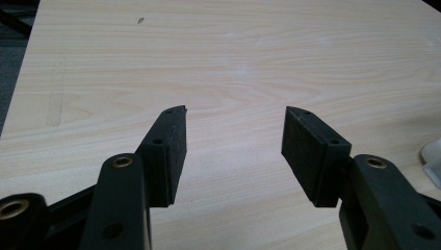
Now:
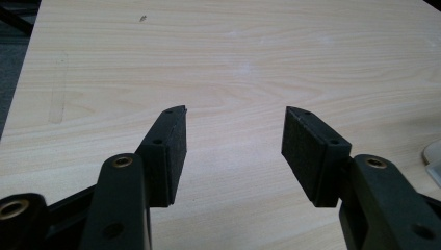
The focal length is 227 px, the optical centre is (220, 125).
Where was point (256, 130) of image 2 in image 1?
[254, 131]
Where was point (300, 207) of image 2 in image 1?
[297, 208]
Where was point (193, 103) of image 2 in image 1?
[191, 105]
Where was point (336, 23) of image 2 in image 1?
[334, 23]
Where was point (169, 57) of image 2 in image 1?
[166, 59]
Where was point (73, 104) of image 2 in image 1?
[71, 107]
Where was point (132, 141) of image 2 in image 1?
[130, 143]
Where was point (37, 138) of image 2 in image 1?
[35, 140]
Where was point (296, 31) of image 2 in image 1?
[294, 32]
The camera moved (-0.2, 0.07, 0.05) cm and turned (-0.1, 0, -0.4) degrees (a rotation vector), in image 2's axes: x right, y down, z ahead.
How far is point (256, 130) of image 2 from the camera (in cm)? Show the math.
In image 1: (254, 131)
Lens distortion: small
Without the rotation = (254, 131) rotated by (0.1, 0, 0.4) degrees = (254, 131)
Shift in x = 254 - 256 = -2 px, too small to triangulate
Estimated depth ≈ 21.3 cm
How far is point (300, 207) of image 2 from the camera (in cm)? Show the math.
In image 1: (297, 208)
Lens distortion: small
Without the rotation = (297, 208) rotated by (0.1, 0, 0.4) degrees = (296, 208)
Shift in x = 296 - 300 = -4 px, too small to triangulate
Estimated depth ≈ 17.6 cm
